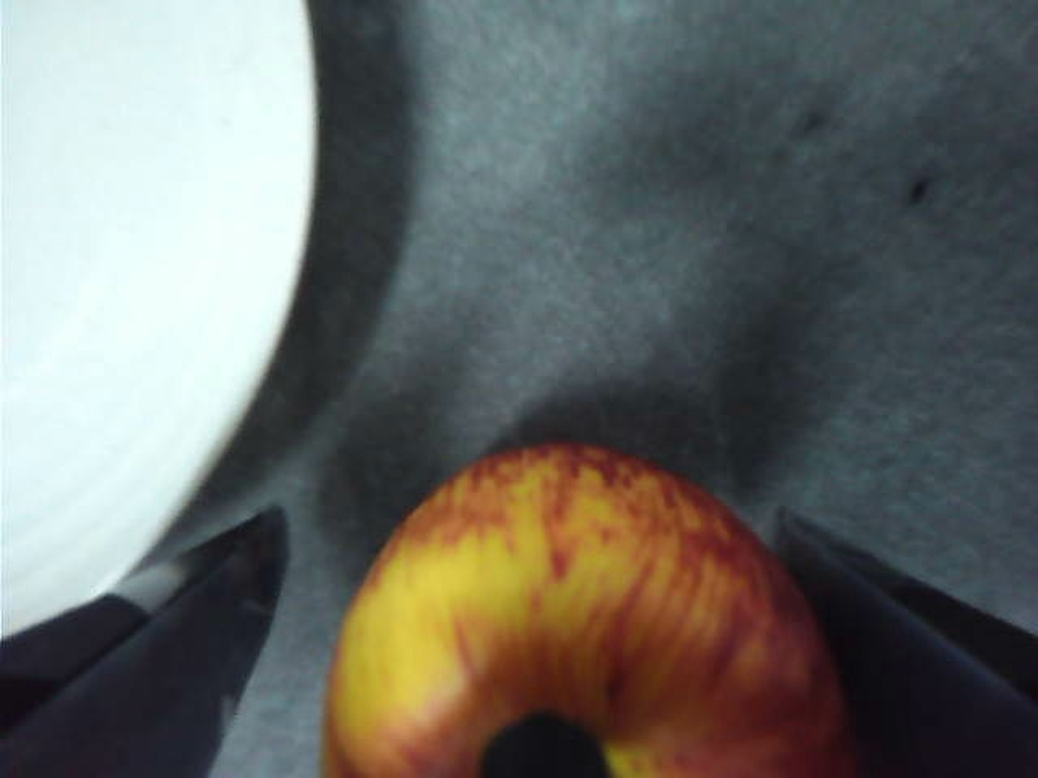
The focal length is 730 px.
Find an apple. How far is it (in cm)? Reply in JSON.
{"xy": [571, 582], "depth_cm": 8.0}
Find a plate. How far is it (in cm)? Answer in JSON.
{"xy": [159, 120], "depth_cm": 12.8}
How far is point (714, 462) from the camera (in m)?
0.14
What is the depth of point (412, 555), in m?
0.09
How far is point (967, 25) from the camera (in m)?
0.14
